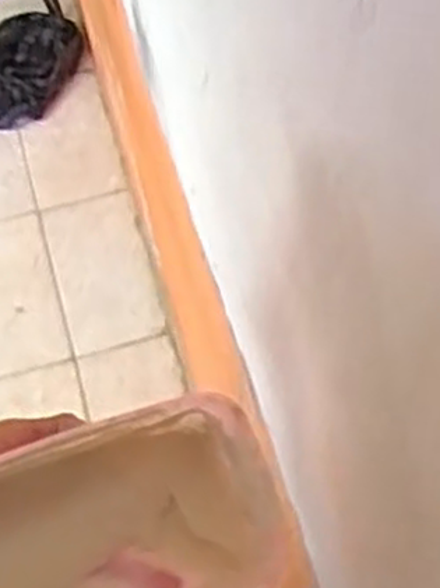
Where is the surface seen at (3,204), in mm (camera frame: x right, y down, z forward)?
(-406, -168, 1837)

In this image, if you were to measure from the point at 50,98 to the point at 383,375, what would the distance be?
1589 millimetres

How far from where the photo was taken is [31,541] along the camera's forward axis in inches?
20.34

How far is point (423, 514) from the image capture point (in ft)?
1.349

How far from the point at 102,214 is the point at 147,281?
228mm

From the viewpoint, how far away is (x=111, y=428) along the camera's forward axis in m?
0.488

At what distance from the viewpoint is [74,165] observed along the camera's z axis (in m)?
1.812

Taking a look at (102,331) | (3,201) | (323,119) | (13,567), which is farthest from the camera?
(3,201)

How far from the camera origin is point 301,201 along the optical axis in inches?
18.53

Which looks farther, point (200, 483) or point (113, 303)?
point (113, 303)

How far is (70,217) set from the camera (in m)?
1.810

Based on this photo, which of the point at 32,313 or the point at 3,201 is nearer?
the point at 32,313

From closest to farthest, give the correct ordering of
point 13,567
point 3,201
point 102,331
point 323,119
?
point 323,119 → point 13,567 → point 102,331 → point 3,201

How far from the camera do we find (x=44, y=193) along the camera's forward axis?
1.792 m

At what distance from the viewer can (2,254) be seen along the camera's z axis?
1.686 meters

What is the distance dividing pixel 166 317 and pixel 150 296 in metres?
0.045

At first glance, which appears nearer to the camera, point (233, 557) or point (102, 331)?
point (233, 557)

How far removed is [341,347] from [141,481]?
153 millimetres

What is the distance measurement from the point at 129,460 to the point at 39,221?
1.248 metres

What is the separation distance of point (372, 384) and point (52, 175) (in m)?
1.458

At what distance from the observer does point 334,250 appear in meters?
0.424

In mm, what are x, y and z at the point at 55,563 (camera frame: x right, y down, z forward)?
(-88, 143, 522)

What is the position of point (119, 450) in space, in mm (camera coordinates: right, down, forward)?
(-55, 86, 540)
